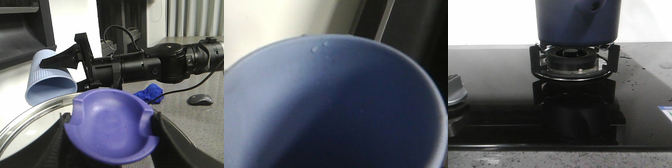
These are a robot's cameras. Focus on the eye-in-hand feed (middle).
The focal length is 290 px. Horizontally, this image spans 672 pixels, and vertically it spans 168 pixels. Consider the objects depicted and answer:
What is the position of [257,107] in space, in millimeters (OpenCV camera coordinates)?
(-31, 9, 113)

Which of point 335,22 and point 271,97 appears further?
point 335,22

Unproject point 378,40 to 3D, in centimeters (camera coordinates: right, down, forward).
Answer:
(4.0, -4.2, 27.7)

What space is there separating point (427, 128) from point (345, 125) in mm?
49

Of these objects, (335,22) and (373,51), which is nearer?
(373,51)

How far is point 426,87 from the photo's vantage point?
0.309 feet

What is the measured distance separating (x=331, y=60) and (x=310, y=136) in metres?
0.044

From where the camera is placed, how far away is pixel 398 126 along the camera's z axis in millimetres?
112

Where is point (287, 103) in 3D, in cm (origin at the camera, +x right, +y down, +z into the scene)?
(-2.1, 0.9, 12.5)

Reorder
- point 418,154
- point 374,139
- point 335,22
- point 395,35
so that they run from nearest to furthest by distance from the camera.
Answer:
point 418,154 → point 374,139 → point 395,35 → point 335,22

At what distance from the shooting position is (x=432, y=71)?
0.338m

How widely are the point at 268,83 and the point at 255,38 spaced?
0.255 m

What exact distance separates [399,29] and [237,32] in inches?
7.56

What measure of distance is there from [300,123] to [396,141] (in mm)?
45

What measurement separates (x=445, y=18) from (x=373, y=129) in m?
0.267

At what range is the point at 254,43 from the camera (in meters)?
0.350

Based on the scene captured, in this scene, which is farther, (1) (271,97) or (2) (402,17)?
(2) (402,17)

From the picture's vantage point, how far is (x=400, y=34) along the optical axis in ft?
1.078

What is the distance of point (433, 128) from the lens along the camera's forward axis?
0.290 ft

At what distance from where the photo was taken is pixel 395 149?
11.5cm

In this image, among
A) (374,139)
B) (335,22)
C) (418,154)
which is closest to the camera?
(418,154)

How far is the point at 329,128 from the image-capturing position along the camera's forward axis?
13.9 cm

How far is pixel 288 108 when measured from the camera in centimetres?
12.7
